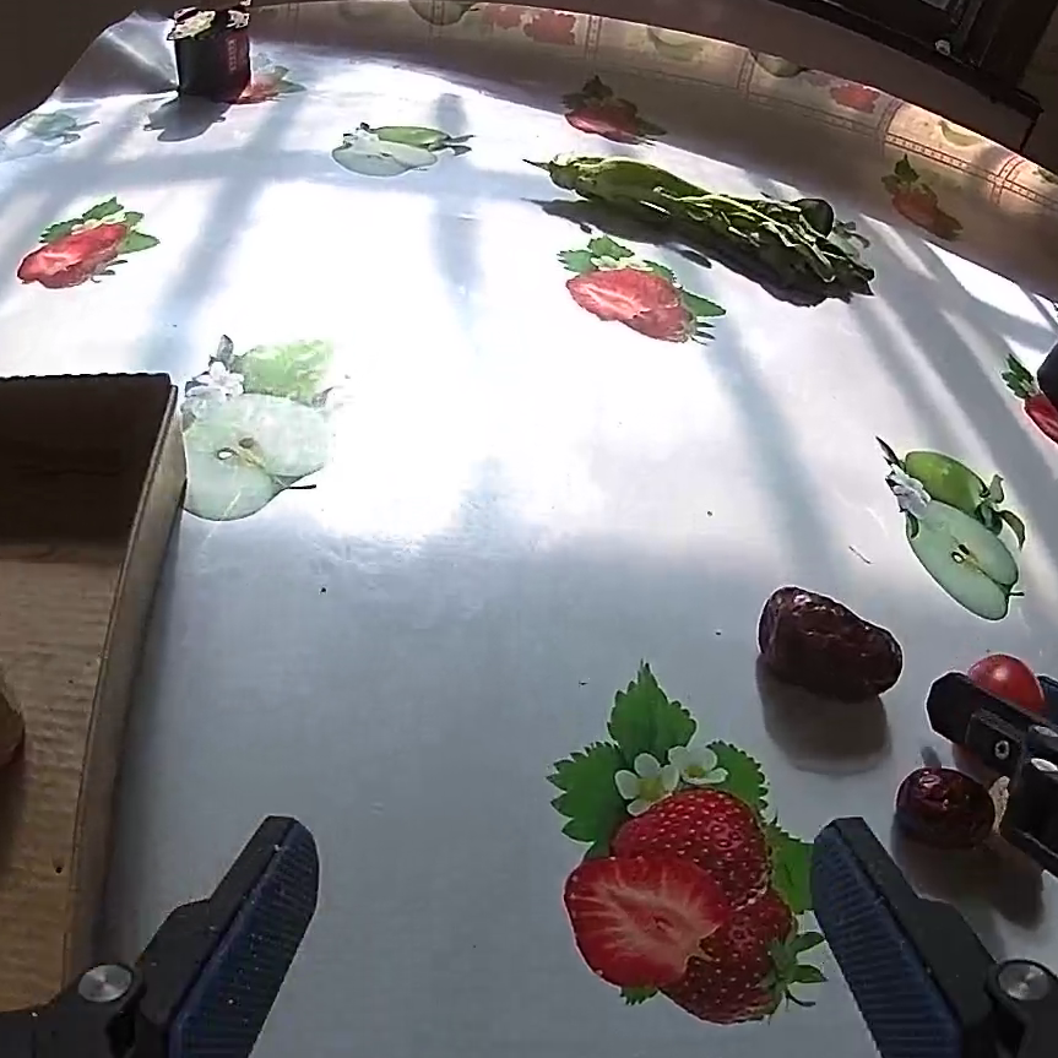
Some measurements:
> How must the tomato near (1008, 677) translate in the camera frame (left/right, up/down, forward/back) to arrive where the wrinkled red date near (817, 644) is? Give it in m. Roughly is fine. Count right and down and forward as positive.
(-0.07, -0.01, -0.01)
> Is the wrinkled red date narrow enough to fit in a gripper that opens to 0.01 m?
no
